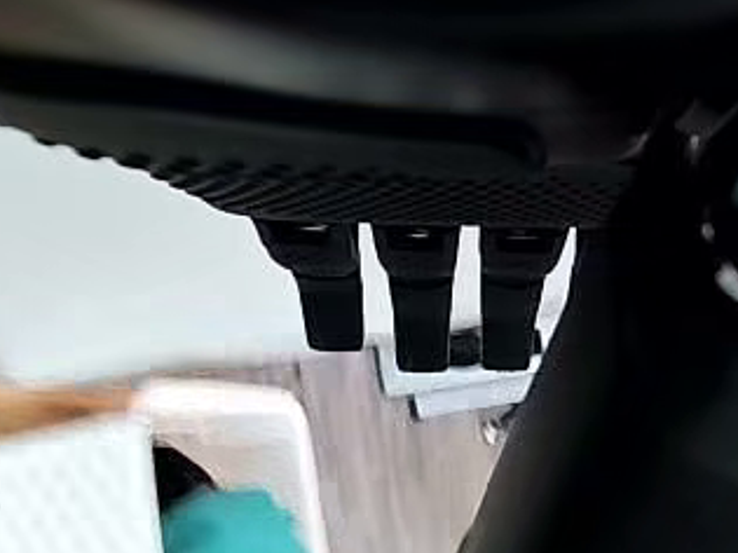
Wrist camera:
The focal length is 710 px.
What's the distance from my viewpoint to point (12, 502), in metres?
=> It's about 0.451 metres away.
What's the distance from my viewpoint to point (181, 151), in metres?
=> It's about 0.071 metres away.
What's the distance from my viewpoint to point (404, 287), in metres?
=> It's about 0.149 metres away.
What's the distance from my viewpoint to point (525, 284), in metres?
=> It's about 0.149 metres away.
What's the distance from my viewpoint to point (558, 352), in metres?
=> It's about 0.067 metres away.
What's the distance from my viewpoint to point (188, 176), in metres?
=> It's about 0.079 metres away.
